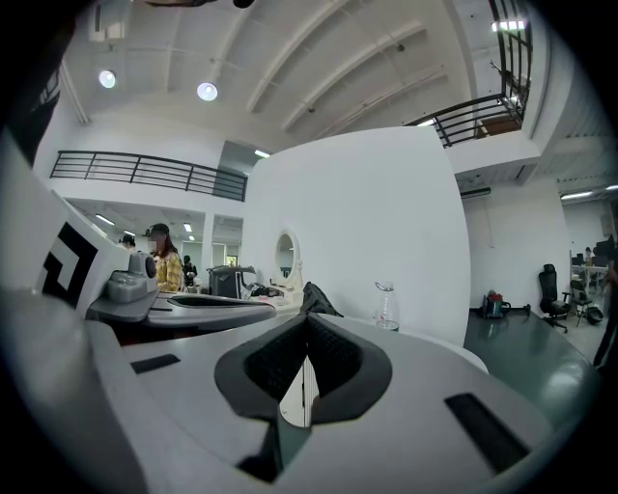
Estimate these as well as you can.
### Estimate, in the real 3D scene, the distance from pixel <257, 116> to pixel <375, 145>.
5.17 m

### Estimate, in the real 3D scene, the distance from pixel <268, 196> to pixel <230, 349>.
2.75 m

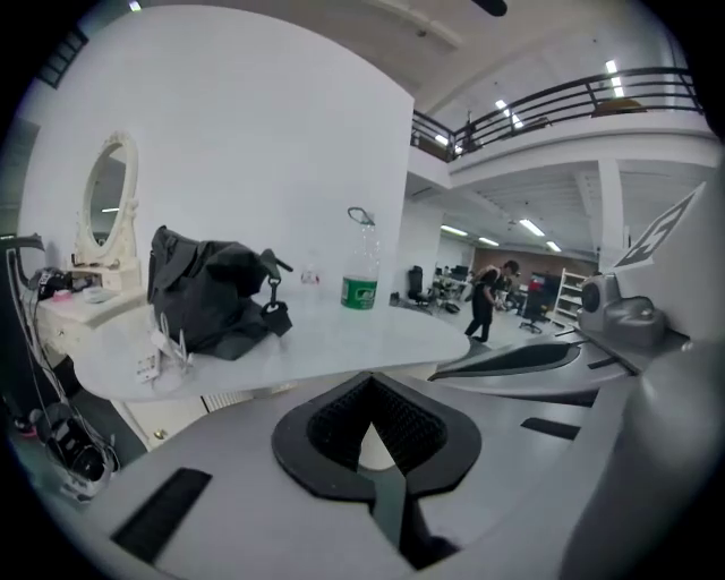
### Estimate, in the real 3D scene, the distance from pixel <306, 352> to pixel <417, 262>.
4.35 m

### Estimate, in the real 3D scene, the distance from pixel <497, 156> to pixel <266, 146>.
2.97 m

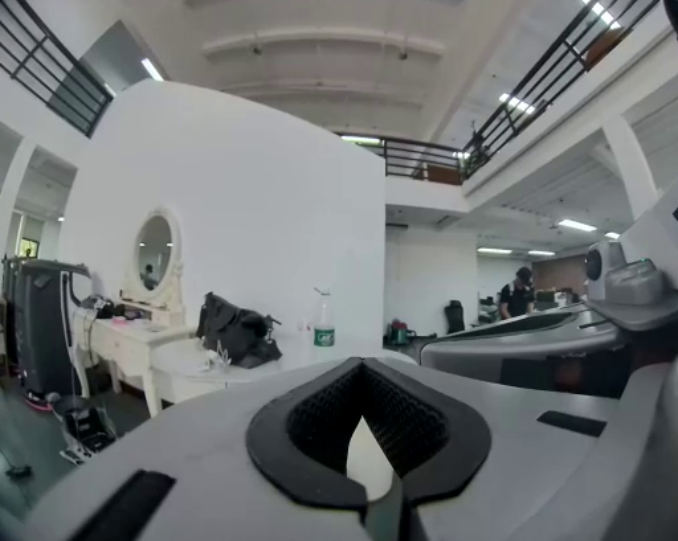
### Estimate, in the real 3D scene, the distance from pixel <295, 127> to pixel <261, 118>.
0.35 m

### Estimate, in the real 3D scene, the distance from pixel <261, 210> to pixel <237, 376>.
1.07 m

